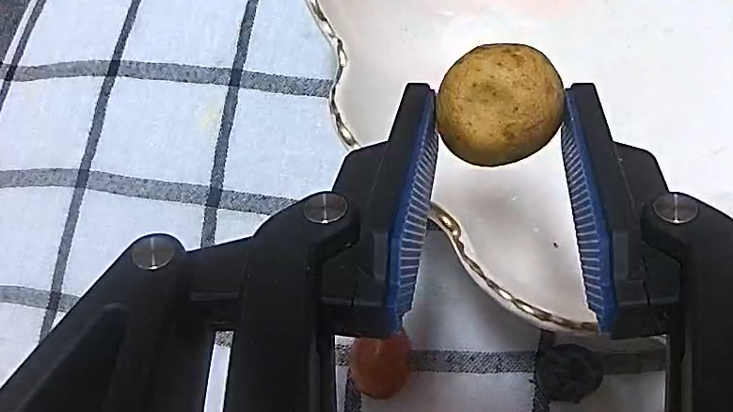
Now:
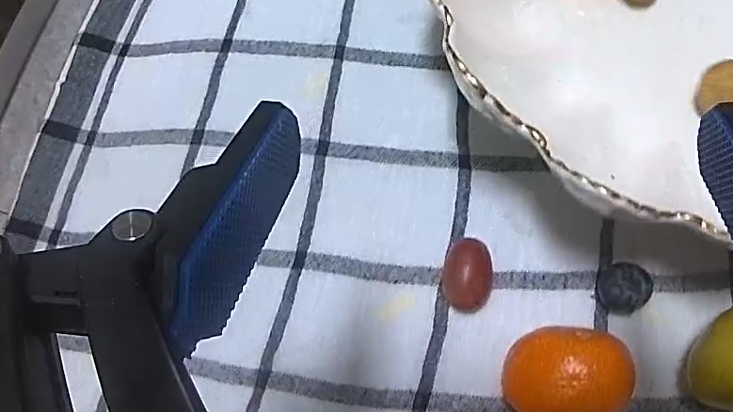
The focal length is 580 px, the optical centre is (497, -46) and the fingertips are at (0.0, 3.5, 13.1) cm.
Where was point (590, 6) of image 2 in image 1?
[533, 17]
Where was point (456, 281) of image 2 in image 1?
[367, 368]
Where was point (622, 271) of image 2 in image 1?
[564, 356]
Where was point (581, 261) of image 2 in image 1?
[519, 338]
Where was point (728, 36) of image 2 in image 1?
[701, 51]
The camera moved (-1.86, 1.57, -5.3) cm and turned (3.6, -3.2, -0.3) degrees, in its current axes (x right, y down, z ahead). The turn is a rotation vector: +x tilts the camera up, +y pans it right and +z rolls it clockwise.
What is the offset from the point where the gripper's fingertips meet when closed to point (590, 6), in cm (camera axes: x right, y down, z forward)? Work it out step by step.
Match in image 1: (533, 17)
Lens distortion: small
With the camera's turn undone = (533, 17) rotated by (-3.6, 3.2, 0.3) degrees = (566, 55)
Parallax in y = 55 - 6 = 49 px
Pixels from centre = 55 - (-46) = 101 px
Depth = (focal length · move down - pixels from centre · move ahead) / parallax = (580 · 1.57 - 101 · (-5.3)) / 49 = (910.6 - (-535.3)) / 49 = 1445.9 / 49 = 29.5 cm
Right of the camera = (x - centre x) · depth / focal length = (590 - 497) · 29.5 / 580 = 4.7 cm
Down from the camera = (y - centre y) · depth / focal length = (6 - (-46)) · 29.5 / 580 = 2.6 cm
From the fingertips = (right, down, depth) - fingertips = (4.7, 2.6, 29.5) - (0.0, 3.5, 13.1) = (4.7, -0.9, 16.4) cm
Would the fingertips close on that exact spot? no
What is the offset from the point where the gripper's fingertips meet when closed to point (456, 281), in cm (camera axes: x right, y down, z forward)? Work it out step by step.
Match in image 1: (367, 368)
Lens distortion: too large to triangulate
Depth by eye ≈ 18.9 cm
Right of the camera ≈ -1.5 cm
Down from the camera ≈ 12.1 cm
From the fingertips = (right, down, depth) - fingertips = (-1.5, 12.1, 18.9) - (0.0, 3.5, 13.1) = (-1.5, 8.6, 5.8) cm
Would the fingertips close on that exact spot? no
